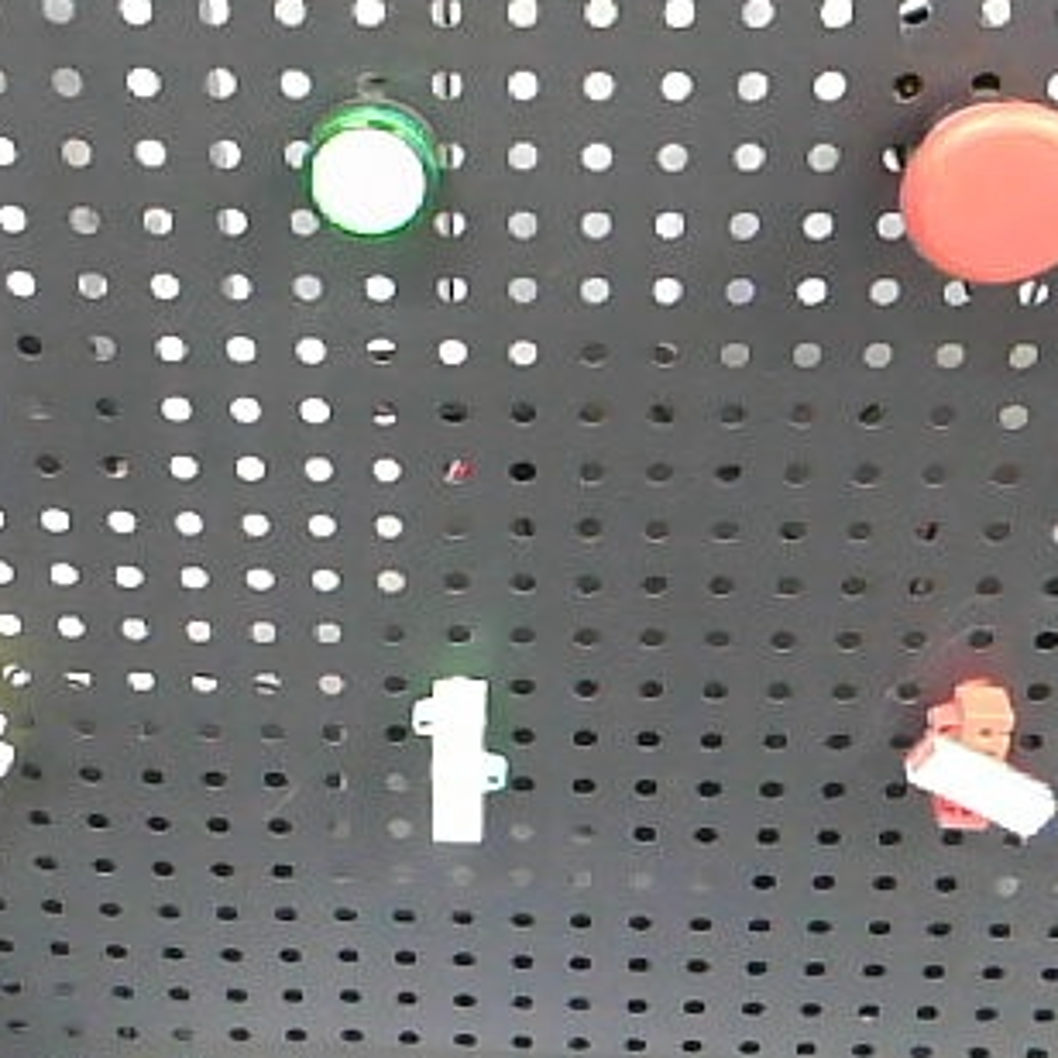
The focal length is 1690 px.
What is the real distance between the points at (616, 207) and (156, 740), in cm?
18.7
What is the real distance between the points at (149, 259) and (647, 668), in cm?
15.7
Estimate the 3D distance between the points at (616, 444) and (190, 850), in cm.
16.8
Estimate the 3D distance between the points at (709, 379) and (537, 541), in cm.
5.8
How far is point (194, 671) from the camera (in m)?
0.420
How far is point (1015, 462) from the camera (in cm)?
38.8
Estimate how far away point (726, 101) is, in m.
0.350
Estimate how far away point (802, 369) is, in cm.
37.7
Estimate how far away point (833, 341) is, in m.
0.373
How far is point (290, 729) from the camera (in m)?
0.428
